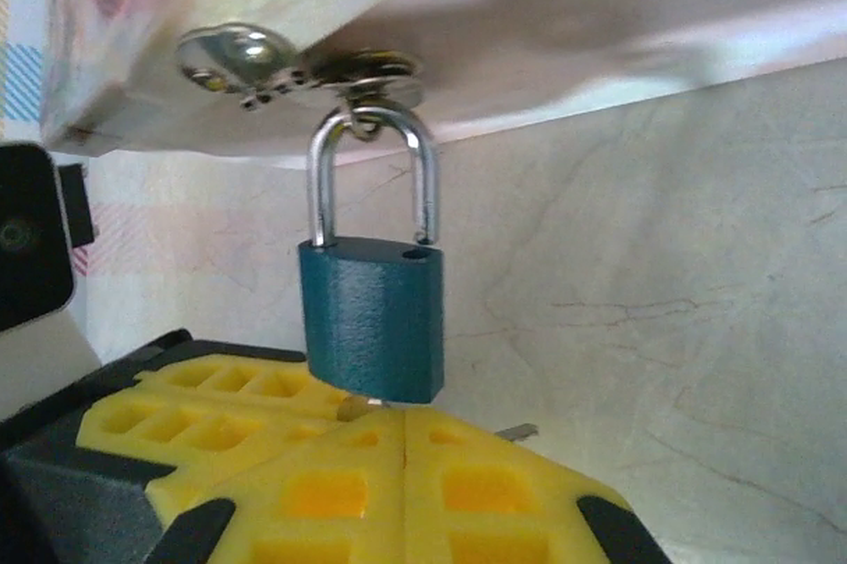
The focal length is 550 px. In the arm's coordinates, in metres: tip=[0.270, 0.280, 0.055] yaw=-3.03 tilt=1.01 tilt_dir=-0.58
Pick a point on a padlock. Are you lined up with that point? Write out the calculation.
Padlock: at (371, 291)
Where the gripper would land if lowered vertically: (560, 402)
Offset right in the image: about 0.005 m (as if seen from straight overhead; perspective puts the point's pixel left of the landing spot)
Offset up in the image: about 0.025 m
Image right, in the arm's axes = (cos(yaw), sin(yaw)) = (cos(-3.03), sin(-3.03)) = (-0.994, -0.111)
Image up, in the arm's axes = (-sin(yaw), cos(yaw)) = (0.111, -0.994)
Move = offset right * image right + offset up * image up = 0.005 * (-0.994, -0.111) + 0.025 * (0.111, -0.994) = (-0.002, -0.025) m
Target = tip + move = (0.270, 0.280) + (-0.002, -0.025) = (0.268, 0.255) m
Distance to move = sqrt((-0.002)^2 + (-0.025)^2) = 0.025 m
Lined up (within 0.02 m)? 0.025 >= 0.02, so no
